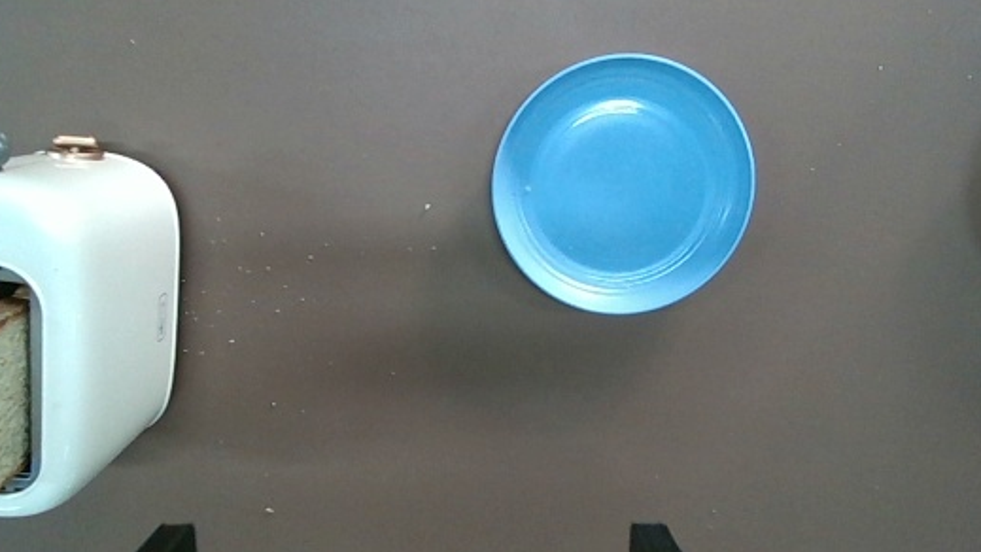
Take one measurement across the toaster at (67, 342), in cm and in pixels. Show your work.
Actual size ≈ 21.3 cm
Edges: (0, 161), (111, 458)
Size in pixels = √((111 − 0)² + (458 − 161)²) = 317 px
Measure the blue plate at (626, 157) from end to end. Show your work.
Actual size ≈ 19.8 cm
Edges: (492, 184), (755, 184)
Size in pixels = 755 − 492 = 263 px
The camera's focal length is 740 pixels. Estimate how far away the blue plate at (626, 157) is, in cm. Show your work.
Depth = focal length × actual size / size in pixels = 740 × 19.8 / 263 = 55.7 cm
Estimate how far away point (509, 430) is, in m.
0.625
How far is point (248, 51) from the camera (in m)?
0.561
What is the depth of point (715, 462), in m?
0.629
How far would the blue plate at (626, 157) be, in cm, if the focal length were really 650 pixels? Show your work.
Depth = focal length × actual size / size in pixels = 650 × 19.8 / 263 = 48.9 cm
